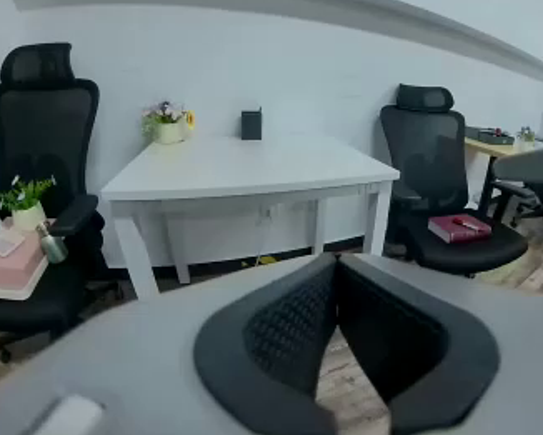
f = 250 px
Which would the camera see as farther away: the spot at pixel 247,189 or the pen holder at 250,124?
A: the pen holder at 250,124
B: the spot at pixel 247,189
A
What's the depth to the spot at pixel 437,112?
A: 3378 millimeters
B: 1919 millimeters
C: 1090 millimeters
C
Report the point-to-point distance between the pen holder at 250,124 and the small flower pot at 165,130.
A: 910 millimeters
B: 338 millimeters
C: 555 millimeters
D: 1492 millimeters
B
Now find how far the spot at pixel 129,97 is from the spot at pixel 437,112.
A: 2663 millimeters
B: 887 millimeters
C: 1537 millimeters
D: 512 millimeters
C
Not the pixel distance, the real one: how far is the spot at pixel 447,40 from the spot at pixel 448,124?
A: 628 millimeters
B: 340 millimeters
A
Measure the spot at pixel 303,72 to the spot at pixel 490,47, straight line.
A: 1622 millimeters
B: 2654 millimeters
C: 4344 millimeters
A
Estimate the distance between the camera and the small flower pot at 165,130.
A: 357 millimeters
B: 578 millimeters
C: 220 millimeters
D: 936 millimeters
D
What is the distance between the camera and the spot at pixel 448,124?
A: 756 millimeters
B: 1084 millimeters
B
